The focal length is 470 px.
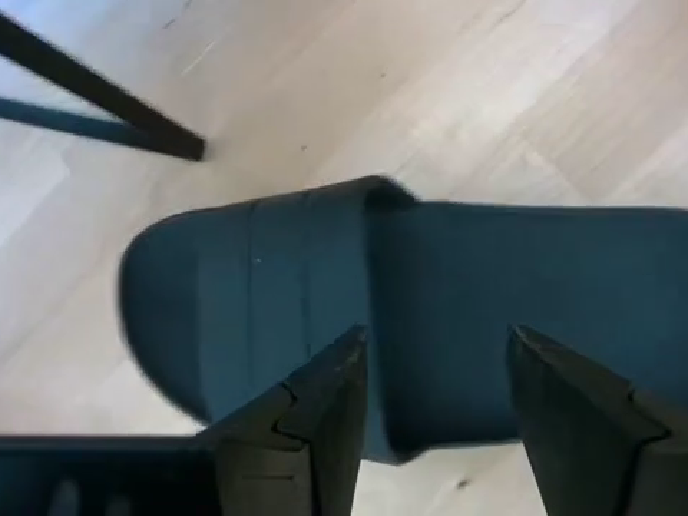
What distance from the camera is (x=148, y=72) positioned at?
9.39 inches

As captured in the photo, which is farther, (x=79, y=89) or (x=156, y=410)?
(x=156, y=410)

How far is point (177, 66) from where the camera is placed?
234mm

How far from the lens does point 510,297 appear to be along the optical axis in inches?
5.93

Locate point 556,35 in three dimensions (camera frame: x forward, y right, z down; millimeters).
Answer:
(186, 89, -93)

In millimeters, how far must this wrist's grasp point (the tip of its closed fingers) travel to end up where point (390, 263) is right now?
53

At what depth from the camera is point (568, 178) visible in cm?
17.8

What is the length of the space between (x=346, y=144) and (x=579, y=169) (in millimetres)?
98

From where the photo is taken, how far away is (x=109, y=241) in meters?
0.23

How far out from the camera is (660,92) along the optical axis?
0.564 feet

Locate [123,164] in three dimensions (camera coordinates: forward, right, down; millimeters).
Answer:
(235, -106, -46)

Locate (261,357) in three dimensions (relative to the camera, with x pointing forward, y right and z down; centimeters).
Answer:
(14.2, -2.4, 3.0)

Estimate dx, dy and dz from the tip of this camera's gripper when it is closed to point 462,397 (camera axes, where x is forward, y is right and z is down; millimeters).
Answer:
(41, 19, 26)

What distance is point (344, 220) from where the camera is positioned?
0.444ft

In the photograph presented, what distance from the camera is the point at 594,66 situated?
180 mm

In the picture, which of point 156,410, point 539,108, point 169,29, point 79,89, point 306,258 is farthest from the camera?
point 169,29

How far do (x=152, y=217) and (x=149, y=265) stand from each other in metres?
0.05

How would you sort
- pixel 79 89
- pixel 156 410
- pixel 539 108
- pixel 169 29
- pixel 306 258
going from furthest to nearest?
1. pixel 169 29
2. pixel 156 410
3. pixel 539 108
4. pixel 79 89
5. pixel 306 258

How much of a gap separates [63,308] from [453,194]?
191 millimetres

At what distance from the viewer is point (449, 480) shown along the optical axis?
176 millimetres

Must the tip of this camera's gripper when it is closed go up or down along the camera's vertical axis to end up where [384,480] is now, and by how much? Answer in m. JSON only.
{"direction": "down", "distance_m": 0.068}

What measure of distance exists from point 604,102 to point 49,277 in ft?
0.87

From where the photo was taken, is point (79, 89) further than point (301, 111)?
No

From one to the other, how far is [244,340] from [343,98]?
119 mm

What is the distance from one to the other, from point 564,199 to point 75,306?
22.6cm

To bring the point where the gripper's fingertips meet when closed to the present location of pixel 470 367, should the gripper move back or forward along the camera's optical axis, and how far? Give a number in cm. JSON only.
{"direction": "forward", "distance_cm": 4.2}

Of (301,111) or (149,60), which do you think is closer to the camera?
(301,111)
